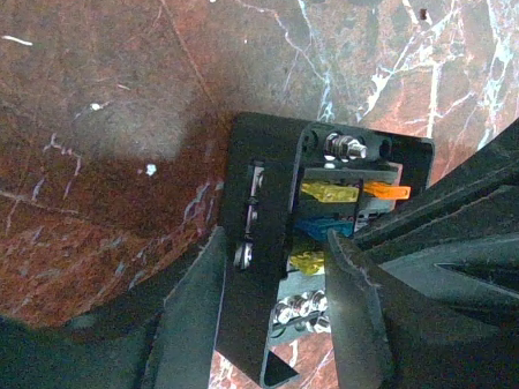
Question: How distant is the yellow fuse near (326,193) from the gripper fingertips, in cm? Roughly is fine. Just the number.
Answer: 3

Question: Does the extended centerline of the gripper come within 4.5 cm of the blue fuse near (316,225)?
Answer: yes

